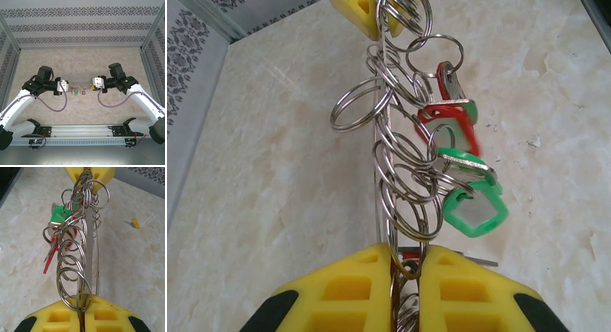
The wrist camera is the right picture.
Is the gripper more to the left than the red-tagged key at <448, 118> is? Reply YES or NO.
YES

